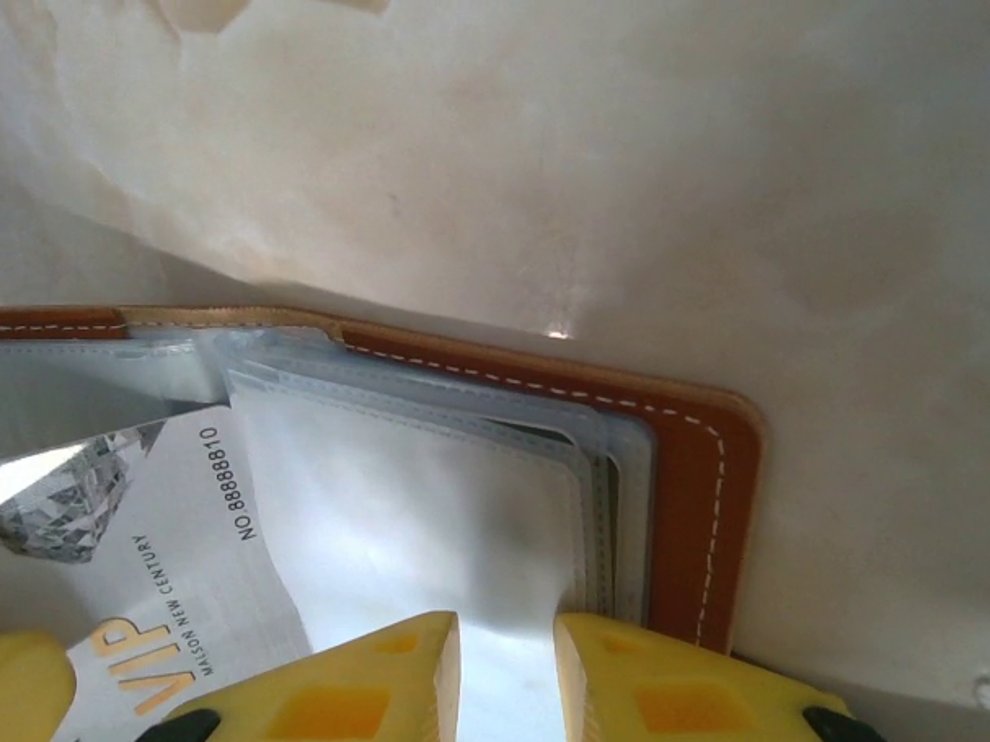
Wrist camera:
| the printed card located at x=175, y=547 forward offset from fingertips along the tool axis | 15 millimeters |
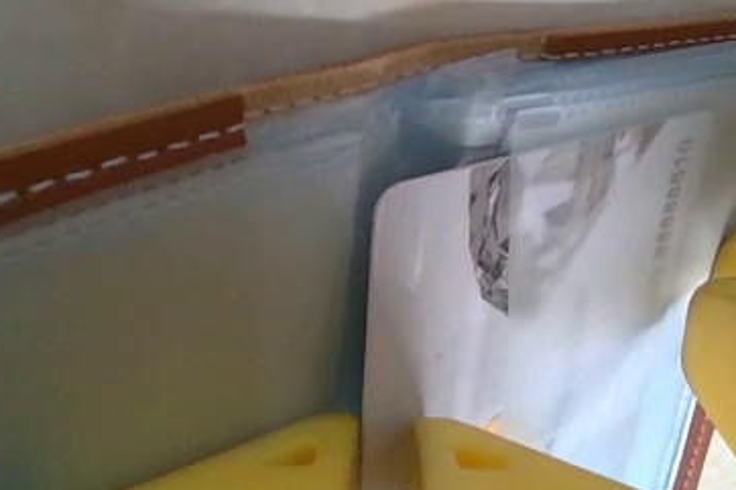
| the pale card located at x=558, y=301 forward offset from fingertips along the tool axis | 16 millimeters |
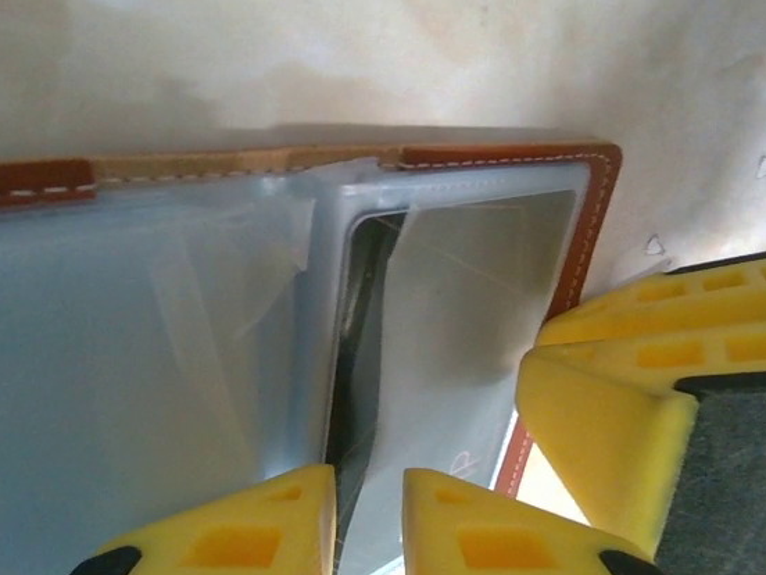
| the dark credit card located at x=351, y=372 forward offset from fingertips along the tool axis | 8 millimeters |
